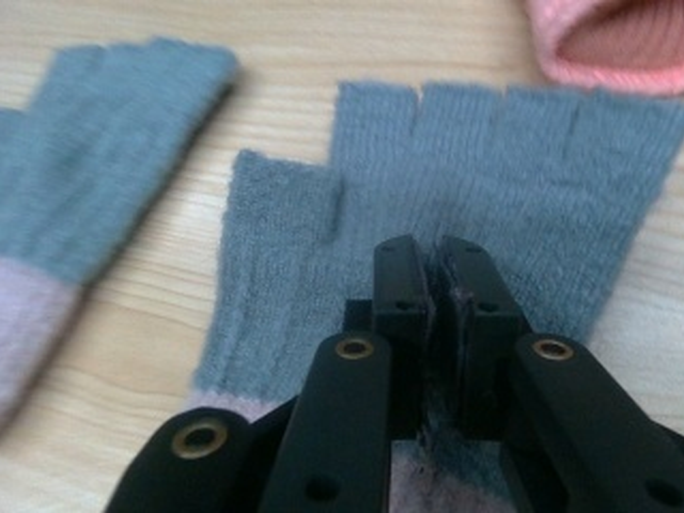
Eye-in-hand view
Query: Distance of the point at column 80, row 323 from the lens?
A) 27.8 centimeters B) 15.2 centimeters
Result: B
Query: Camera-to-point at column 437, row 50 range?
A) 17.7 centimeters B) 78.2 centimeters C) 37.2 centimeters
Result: A
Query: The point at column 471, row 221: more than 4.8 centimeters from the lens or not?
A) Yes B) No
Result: A
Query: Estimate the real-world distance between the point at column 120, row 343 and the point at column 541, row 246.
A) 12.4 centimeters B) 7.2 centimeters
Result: A
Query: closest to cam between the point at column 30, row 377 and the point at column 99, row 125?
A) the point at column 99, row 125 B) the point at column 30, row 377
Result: B
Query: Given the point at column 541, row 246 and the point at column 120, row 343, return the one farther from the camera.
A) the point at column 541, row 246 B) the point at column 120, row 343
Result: B
